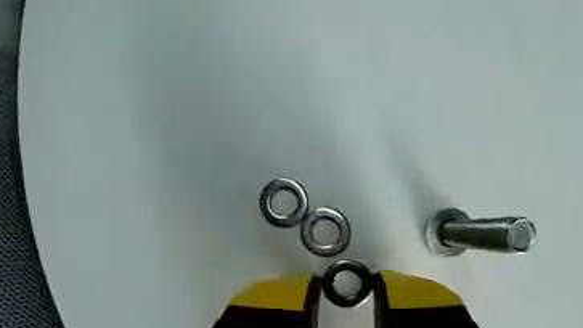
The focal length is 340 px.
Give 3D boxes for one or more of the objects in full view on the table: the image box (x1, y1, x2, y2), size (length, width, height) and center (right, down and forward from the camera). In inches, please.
- silver metal bolt: [424, 209, 536, 256], [0.7, 0.6, 2.4], [2.2, 0.9, 3.8] in

